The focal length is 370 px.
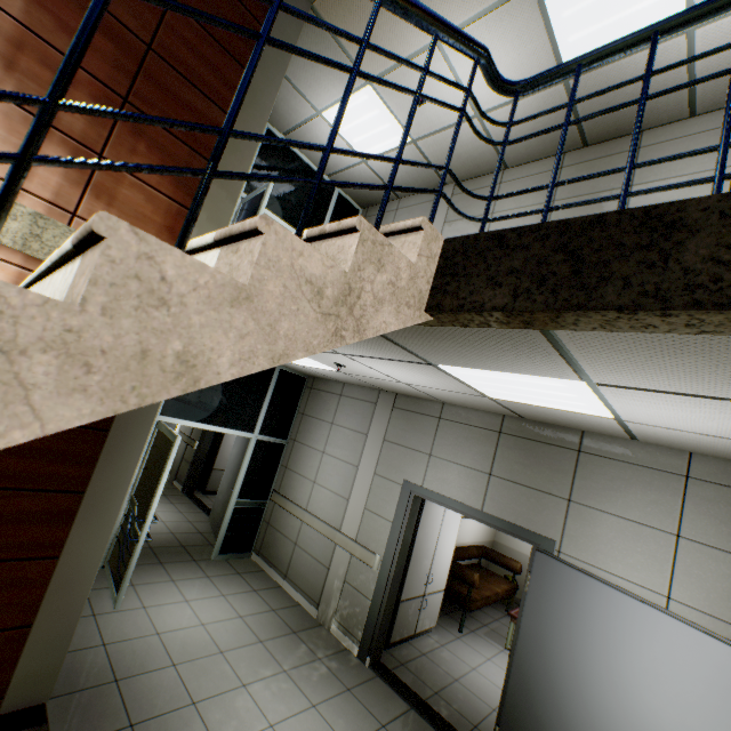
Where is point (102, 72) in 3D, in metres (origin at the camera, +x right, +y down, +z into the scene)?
(-1.96, -2.18, 2.72)

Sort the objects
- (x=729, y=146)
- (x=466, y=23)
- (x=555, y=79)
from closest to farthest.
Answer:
(x=729, y=146), (x=555, y=79), (x=466, y=23)

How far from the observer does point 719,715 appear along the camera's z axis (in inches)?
90.2

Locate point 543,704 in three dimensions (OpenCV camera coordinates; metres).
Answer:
(1.49, 2.85, 3.08)

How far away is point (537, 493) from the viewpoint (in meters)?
3.76

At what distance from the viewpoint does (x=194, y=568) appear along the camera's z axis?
5422mm

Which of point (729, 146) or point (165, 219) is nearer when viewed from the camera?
point (729, 146)

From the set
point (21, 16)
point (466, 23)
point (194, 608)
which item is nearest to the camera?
point (21, 16)

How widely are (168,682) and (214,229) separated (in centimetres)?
418

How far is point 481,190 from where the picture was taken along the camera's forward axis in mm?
5484

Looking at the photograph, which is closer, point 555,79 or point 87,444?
point 555,79

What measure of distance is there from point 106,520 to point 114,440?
67cm

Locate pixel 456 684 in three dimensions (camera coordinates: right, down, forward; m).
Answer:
(1.12, 3.95, 4.52)

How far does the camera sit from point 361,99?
4.84 m

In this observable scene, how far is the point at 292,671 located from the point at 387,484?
7.36 feet

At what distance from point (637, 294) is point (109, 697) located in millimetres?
4577

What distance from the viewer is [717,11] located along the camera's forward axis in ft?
4.11

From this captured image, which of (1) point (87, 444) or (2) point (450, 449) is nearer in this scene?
(1) point (87, 444)

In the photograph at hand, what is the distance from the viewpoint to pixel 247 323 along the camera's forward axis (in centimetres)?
86

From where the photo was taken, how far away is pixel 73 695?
9.71 ft

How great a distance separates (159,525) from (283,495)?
234 cm

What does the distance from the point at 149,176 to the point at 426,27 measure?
262 cm

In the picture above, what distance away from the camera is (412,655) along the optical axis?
16.0 feet
